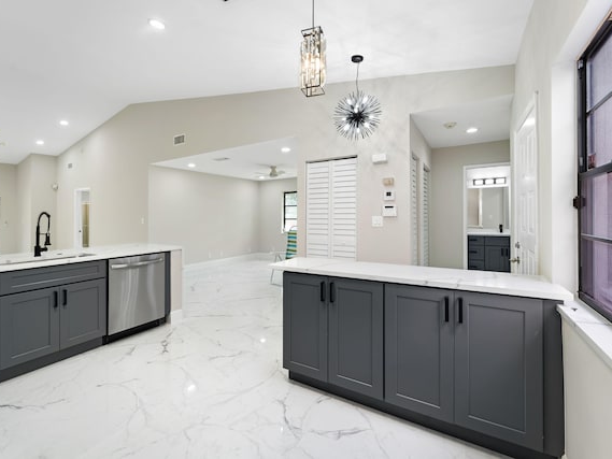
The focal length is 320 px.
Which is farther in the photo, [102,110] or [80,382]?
[102,110]

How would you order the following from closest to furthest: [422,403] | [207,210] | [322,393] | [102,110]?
1. [422,403]
2. [322,393]
3. [102,110]
4. [207,210]

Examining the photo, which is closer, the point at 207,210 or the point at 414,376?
the point at 414,376

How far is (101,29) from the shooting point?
3341 mm

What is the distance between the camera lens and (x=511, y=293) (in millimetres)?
1629

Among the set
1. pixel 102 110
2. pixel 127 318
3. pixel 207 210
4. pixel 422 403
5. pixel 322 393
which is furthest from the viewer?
pixel 207 210

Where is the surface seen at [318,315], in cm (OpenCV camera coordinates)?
(8, 59, 223)

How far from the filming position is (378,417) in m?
2.02

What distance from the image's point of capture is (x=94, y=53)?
3871mm

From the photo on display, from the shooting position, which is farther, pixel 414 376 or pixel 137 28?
pixel 137 28

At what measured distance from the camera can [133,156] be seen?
626 cm

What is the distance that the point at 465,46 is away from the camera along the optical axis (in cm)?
301

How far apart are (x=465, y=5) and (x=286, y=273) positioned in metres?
2.37

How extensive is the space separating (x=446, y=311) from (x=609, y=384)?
0.70 metres

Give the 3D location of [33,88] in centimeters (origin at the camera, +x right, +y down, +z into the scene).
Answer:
(-424, -219, 489)

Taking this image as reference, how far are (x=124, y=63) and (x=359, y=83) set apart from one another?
305cm

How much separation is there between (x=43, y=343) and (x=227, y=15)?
126 inches

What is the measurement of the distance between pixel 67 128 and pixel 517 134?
8025 mm

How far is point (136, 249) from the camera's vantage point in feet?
11.5

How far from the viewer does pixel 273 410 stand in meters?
2.09

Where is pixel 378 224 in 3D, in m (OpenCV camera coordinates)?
(0.86, -0.06, 3.94)

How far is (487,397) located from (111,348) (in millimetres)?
3091

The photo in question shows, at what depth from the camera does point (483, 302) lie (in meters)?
1.70
